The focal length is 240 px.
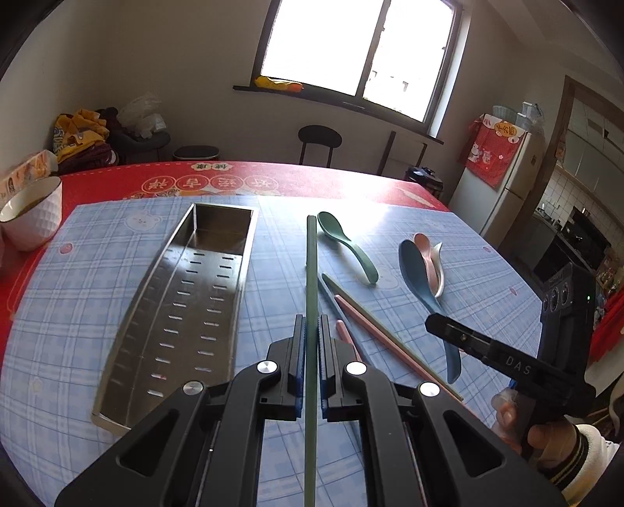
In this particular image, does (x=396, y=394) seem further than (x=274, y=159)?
No

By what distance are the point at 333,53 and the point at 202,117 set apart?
34.33 inches

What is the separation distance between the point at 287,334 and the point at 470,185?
2.006 metres

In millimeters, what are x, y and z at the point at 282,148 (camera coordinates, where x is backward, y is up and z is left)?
(-1243, 627, 157)

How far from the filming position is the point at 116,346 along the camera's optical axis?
0.401ft

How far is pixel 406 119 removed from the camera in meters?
1.462

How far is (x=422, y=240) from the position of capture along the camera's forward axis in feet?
1.326

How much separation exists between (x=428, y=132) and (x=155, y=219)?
1.983 m

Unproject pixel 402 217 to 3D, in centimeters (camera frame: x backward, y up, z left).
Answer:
(-50.7, 9.4, -20.7)

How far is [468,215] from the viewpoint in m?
1.625

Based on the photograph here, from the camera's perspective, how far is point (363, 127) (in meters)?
1.317

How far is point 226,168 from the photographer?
0.511 meters

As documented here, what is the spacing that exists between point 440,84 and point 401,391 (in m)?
2.141

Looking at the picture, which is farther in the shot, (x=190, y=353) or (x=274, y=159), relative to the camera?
(x=274, y=159)

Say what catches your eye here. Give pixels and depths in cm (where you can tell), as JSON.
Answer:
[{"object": "white bowl", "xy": [33, 213]}, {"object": "red tablecloth", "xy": [312, 179], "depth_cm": 55.3}, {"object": "black stool", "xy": [320, 140], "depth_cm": 120.9}, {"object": "long green chopstick", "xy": [311, 254]}, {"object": "blue plaid mat", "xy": [98, 281]}, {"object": "empty perforated steel tray", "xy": [218, 218], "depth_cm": 30.6}]

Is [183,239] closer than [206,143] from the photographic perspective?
Yes

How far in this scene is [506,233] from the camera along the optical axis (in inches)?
61.06

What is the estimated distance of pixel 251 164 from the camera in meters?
0.561
